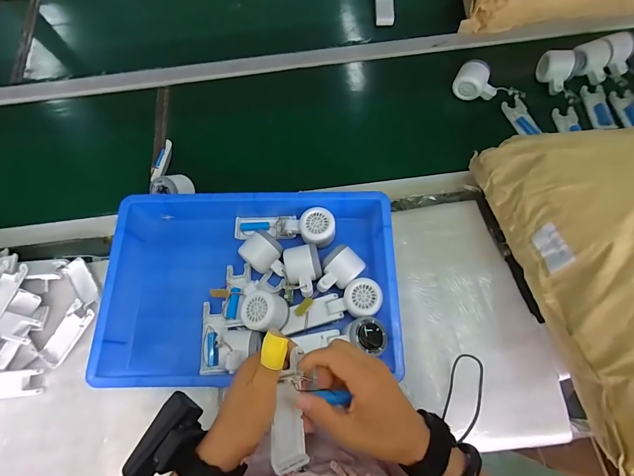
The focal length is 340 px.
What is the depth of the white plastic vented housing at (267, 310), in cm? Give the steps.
Edge pixels: (239, 310), (289, 310)
Actual span ~ 7.4 cm
Span in the image = 289 - 239 = 50 px
Depth = focal length * actual span / span in the image = 340 * 7.4 / 50 = 50.3 cm
